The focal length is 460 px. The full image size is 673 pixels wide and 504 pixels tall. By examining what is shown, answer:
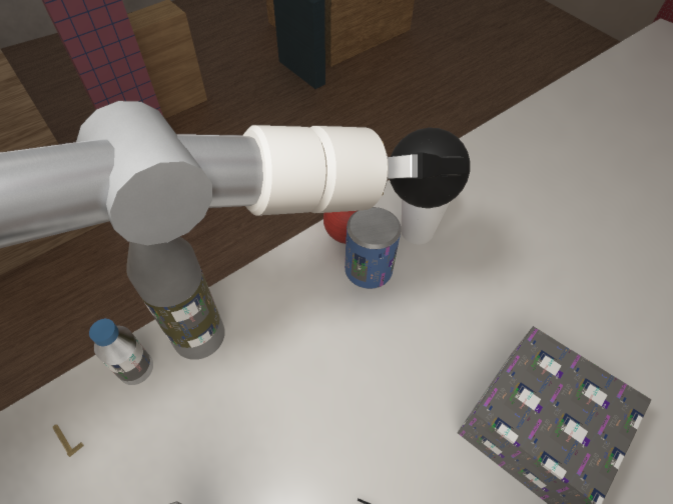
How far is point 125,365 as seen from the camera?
55.6 centimetres

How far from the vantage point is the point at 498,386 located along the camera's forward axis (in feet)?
1.74

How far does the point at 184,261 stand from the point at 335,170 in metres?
0.25

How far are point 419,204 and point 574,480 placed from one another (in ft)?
1.08

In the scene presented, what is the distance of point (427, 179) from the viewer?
0.36 m

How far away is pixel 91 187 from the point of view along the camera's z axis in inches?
9.20

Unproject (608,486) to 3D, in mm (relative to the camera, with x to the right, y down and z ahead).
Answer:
(267, 231, 473)

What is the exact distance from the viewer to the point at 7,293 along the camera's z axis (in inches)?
61.09

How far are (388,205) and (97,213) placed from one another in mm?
601

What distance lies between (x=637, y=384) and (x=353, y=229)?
0.42 m

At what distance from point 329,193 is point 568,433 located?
1.267 ft

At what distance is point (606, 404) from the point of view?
0.52m

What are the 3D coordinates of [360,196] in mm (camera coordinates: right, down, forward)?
(16, -40, 331)

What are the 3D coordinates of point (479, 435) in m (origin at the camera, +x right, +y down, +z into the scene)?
(0.163, 0.211, 0.541)

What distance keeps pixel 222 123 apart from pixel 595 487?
6.565 ft

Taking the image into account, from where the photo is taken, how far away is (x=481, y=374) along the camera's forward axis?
0.62 meters

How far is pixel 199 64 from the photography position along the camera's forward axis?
2397 millimetres

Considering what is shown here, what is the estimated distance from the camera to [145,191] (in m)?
0.24
